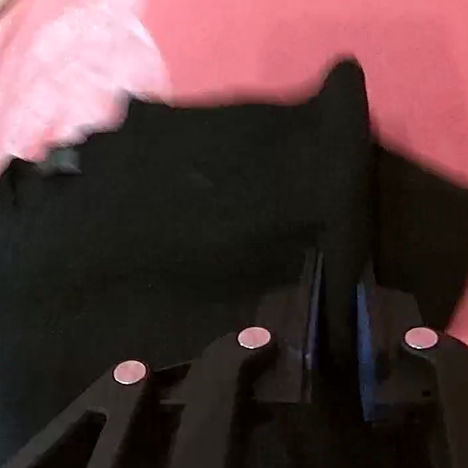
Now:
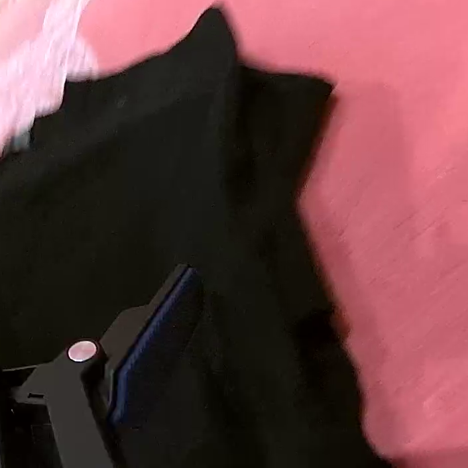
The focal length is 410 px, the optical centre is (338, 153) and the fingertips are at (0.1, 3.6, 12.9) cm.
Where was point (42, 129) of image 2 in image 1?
[97, 153]
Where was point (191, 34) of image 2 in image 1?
[316, 95]
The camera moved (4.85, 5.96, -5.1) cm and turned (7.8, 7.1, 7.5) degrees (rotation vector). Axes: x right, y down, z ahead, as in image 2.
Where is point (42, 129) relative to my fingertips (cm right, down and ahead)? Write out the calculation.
Match in image 1: (97, 153)
Lens distortion: too large to triangulate
Depth by eye ~ 22.9 cm
Right of the camera ~ -20.4 cm
Down from the camera ~ -1.6 cm
Offset = (right, down, depth) - fingertips = (-20.4, -1.6, 22.9) - (0.1, 3.6, 12.9) = (-20.5, -5.2, 10.0) cm
Between the fingers? no
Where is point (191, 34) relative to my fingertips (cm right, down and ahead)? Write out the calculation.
Match in image 1: (316, 95)
Lens distortion: too large to triangulate
Depth by eye ~ 21.8 cm
Right of the camera ~ -8.4 cm
Down from the camera ~ -6.9 cm
Offset = (right, down, depth) - fingertips = (-8.4, -6.9, 21.8) - (0.1, 3.6, 12.9) = (-8.5, -10.5, 8.9) cm
Between the fingers? no
